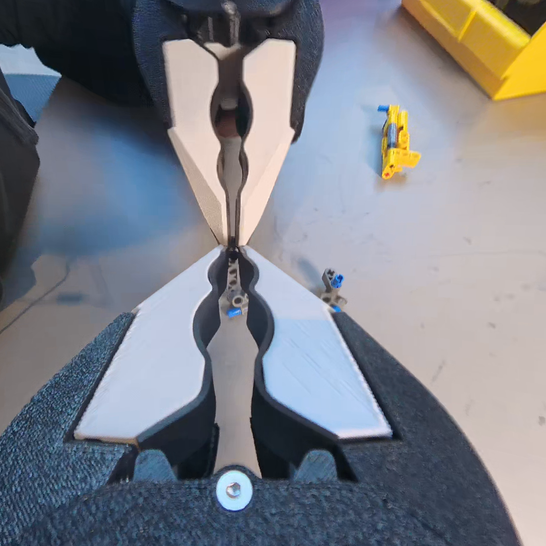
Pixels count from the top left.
- What's the depth of pixel 319,266 in this frame?
- 22.6 centimetres.
- Tell me the depth offset from pixel 128,272 to pixel 322,70.
- 12.8 centimetres.
- Out of pixel 400,210 and pixel 528,463, which is closer in?
- Pixel 528,463.
- What depth would a depth sensor at the camera report for pixel 9,210?
- 19.7 centimetres.
- Where along the depth axis is pixel 243,155, counting from the camera?
- 15.9 centimetres.
- Give me the direct distance from pixel 400,210 to pixel 322,70.
- 18.1 centimetres.
